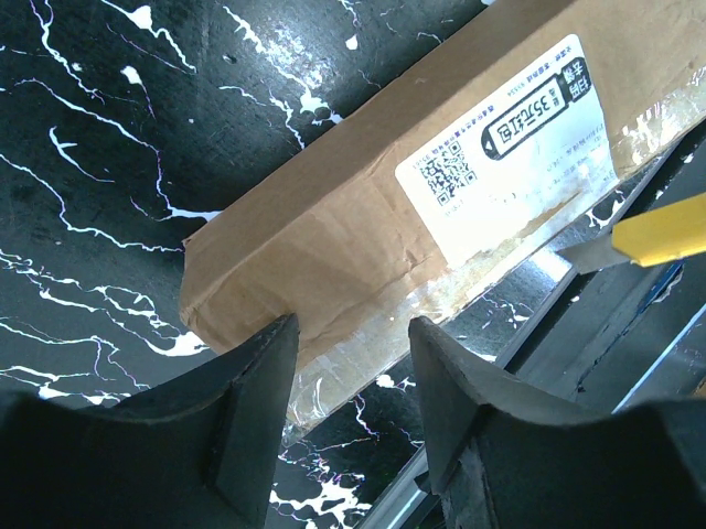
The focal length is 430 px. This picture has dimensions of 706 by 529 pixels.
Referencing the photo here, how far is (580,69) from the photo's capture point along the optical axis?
143mm

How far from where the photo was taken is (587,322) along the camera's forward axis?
30.4 cm

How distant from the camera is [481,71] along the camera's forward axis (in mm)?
135

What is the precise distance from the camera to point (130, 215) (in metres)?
0.184

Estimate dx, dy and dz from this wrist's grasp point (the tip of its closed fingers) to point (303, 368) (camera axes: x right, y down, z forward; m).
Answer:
(-0.016, 0.016, 0.003)

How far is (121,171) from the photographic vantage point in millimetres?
177

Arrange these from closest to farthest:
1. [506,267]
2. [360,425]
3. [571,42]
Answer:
[571,42] → [506,267] → [360,425]

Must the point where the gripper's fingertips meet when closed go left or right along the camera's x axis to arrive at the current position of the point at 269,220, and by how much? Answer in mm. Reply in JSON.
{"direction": "left", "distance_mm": 26}

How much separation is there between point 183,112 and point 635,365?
36.3 cm

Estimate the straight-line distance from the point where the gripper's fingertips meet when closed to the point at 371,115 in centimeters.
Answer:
7.5

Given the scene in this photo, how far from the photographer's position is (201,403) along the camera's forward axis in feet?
0.231

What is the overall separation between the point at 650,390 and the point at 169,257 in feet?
1.268

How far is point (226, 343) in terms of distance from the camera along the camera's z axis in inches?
5.61

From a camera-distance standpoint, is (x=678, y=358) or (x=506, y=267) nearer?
(x=506, y=267)

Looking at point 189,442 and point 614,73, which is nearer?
point 189,442

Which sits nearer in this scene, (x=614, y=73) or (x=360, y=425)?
(x=614, y=73)

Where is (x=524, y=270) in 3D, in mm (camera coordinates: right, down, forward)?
(106, 1, 268)

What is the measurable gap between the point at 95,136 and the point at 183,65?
45 mm

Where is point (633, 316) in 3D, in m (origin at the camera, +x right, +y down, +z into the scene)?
(0.207, 0.036, 0.316)

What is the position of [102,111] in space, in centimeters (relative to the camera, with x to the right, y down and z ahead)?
(-9.9, -6.1, 16.7)

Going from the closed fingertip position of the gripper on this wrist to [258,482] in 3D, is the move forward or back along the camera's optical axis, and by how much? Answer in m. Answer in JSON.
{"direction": "back", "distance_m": 0.040}

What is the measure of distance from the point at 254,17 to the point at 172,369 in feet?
0.550

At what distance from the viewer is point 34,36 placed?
0.499 ft

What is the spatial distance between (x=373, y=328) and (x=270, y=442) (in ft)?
0.171

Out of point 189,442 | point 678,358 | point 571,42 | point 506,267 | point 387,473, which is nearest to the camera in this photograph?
point 189,442

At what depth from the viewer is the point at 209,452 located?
7.1cm

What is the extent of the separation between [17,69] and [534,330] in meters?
0.304
